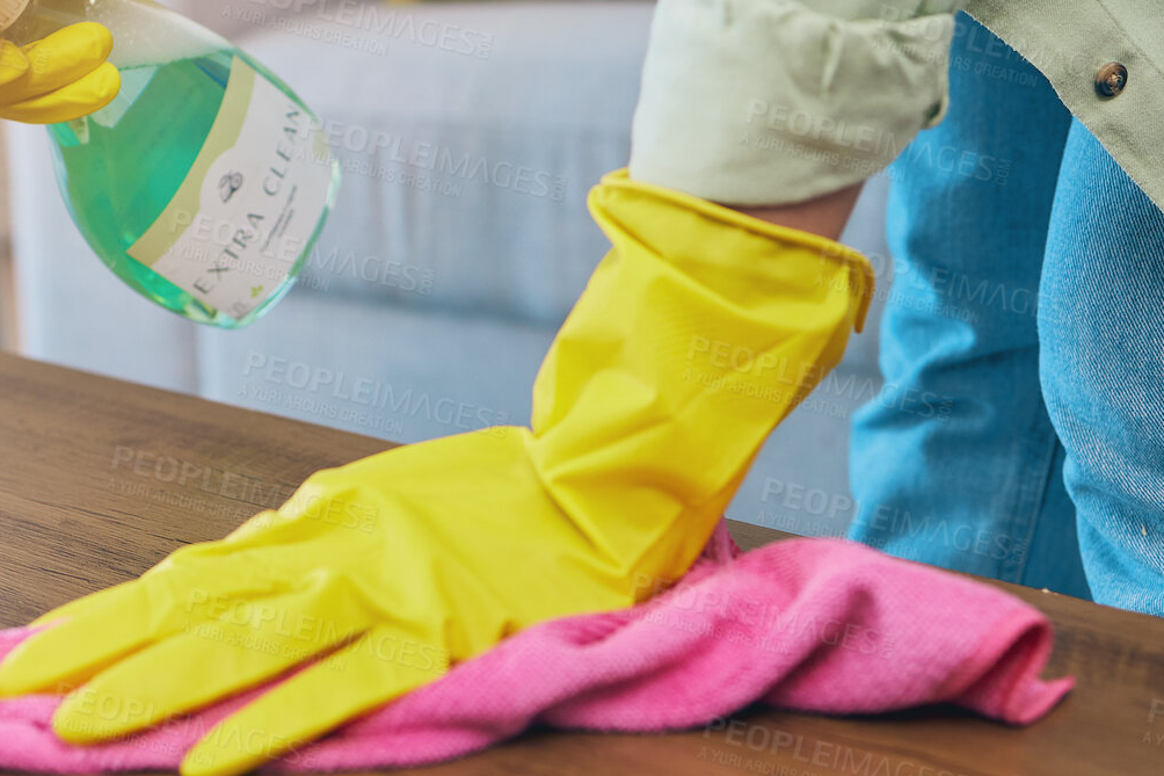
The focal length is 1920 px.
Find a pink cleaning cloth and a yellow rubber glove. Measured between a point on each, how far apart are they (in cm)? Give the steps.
Pink cleaning cloth: at (582, 667), depth: about 58.6 cm
Yellow rubber glove: at (475, 502), depth: about 63.3 cm
Difference across the image: about 5.3 cm
Depth difference = 63.3 - 58.6 = 4.7 cm
Total distance = sqrt(difference across the image^2 + depth difference^2) = sqrt(5.3^2 + 4.7^2) = 7.1 cm
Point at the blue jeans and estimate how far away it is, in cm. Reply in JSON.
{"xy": [1120, 397], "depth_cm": 73.4}
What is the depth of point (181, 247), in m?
0.81
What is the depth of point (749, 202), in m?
0.61
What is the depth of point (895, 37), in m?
0.60
